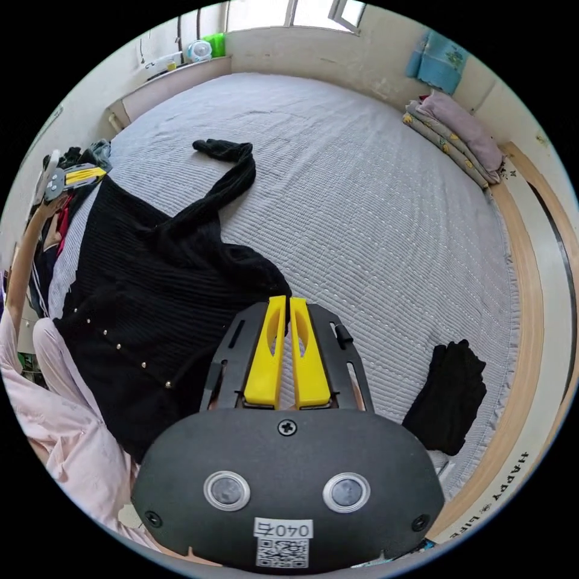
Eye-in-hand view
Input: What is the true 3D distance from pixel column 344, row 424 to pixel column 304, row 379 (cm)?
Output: approx 2.5cm
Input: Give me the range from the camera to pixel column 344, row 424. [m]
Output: I'd say 0.043m.
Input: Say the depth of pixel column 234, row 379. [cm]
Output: I'd say 6.2cm.
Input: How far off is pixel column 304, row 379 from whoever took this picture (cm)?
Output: The depth is 6.5cm.
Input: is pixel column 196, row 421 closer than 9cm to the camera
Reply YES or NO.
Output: YES
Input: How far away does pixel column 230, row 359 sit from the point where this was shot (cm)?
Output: Pixel column 230, row 359 sits about 7.0cm away.
